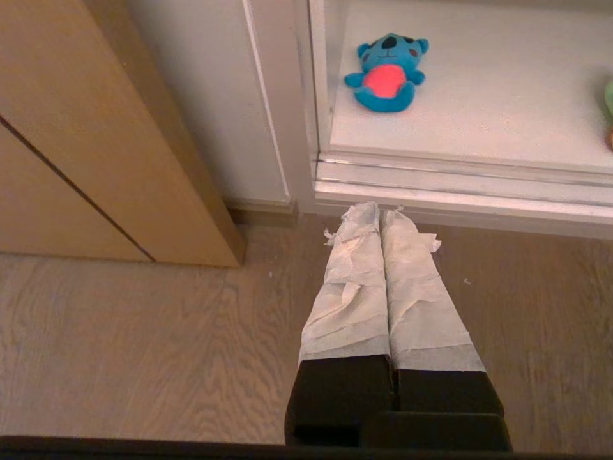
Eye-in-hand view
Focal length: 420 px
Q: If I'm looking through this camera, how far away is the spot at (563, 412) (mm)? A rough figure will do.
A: Approximately 614 millimeters
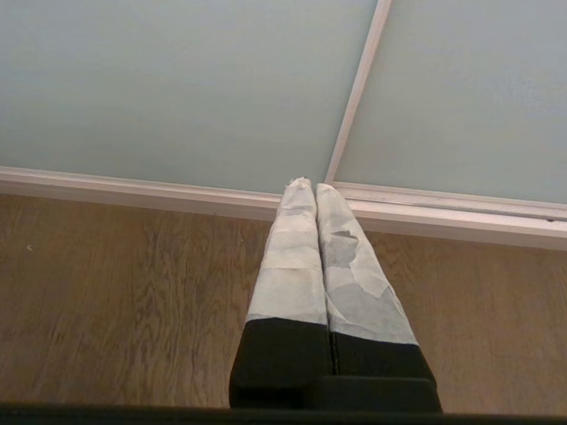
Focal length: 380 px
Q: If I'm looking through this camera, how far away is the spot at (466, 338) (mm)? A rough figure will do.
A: Approximately 691 millimeters
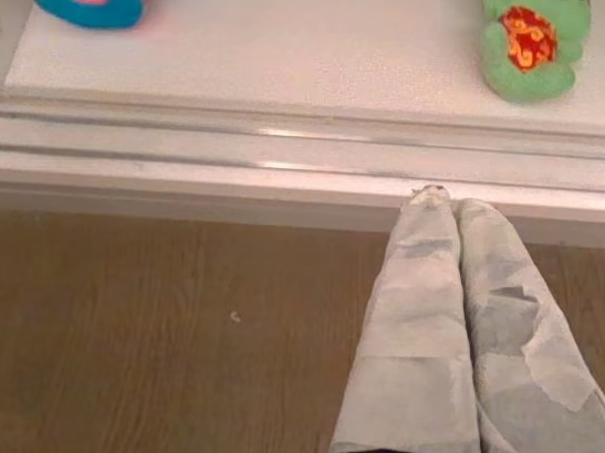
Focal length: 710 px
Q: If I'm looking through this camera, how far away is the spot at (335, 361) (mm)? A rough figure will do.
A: Approximately 708 millimeters
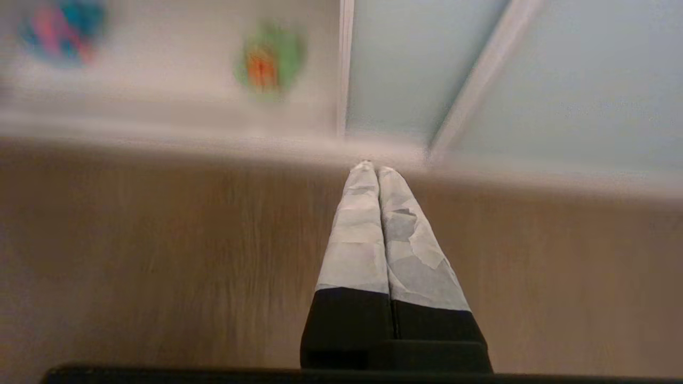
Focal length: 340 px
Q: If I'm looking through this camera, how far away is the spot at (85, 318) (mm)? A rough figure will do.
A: Approximately 657 millimeters
